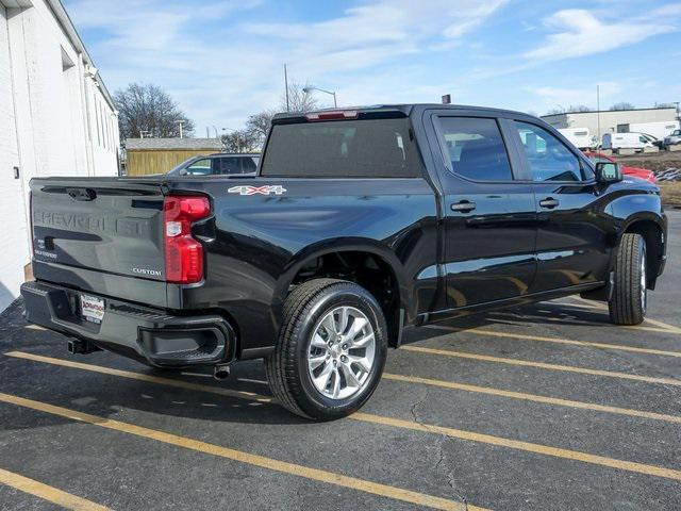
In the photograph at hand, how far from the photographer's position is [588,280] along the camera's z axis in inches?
229

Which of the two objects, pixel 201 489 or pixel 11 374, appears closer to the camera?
pixel 201 489

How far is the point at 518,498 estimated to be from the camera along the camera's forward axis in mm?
3082

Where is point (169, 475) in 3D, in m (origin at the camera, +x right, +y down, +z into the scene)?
(-0.85, 1.10, 3.36)

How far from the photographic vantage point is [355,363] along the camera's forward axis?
414cm

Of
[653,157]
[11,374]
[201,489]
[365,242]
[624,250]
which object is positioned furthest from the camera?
[653,157]

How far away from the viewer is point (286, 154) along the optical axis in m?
5.39

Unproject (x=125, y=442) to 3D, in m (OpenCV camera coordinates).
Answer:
(-1.22, 1.05, 3.79)

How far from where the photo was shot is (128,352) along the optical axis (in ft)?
12.1

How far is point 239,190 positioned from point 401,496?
5.71 feet

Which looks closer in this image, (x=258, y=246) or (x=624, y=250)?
(x=258, y=246)

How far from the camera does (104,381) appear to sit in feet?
16.1

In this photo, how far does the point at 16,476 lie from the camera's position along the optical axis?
3.38 meters

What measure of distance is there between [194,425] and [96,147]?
22822 mm

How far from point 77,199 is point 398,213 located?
1962mm

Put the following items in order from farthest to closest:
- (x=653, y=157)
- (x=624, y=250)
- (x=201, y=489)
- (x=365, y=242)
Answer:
(x=653, y=157) > (x=624, y=250) > (x=365, y=242) > (x=201, y=489)

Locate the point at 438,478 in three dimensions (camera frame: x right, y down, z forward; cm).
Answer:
(48, 109, 329)

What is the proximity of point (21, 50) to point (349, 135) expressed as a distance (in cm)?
747

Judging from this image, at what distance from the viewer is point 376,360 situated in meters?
4.19

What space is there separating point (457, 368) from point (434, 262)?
1.01 metres

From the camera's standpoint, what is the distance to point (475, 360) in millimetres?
5309

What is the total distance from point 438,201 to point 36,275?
2784mm

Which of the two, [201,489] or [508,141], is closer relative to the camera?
[201,489]
